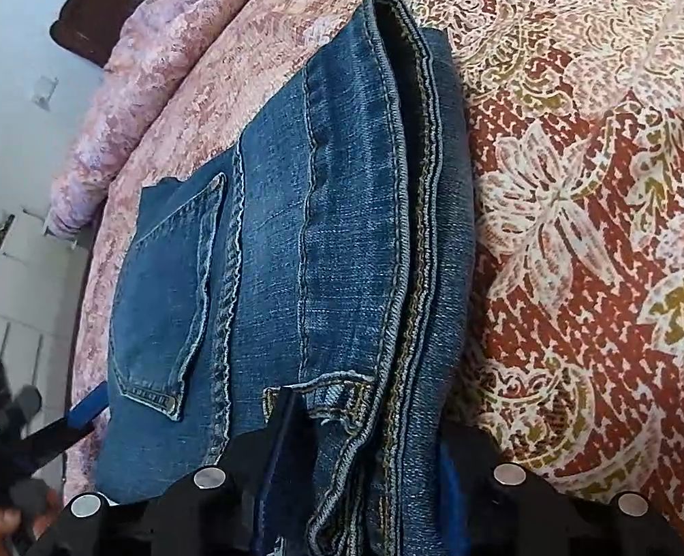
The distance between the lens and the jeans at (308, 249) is 0.127 m.
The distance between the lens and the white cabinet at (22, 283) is 1.582 m.
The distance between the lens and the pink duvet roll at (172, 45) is 0.679 m.
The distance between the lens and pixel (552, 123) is 0.107 m.
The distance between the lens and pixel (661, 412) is 0.063 m.
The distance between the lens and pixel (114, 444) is 0.216 m.
